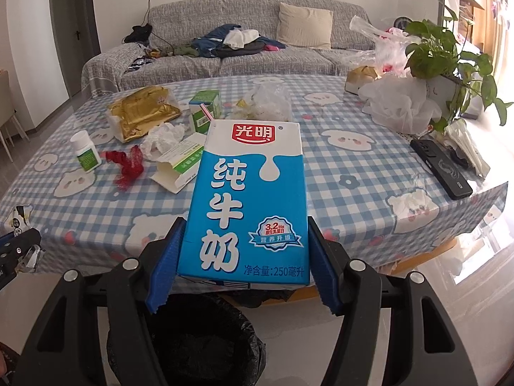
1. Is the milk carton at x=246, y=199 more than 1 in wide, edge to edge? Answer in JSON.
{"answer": true}
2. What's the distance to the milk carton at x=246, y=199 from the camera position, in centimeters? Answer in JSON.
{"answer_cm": 11.4}
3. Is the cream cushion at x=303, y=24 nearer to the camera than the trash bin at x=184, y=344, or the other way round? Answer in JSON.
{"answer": "trash bin"}
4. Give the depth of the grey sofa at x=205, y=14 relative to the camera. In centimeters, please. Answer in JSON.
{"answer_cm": 139.8}
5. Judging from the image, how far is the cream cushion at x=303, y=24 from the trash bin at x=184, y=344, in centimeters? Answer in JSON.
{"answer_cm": 188.0}
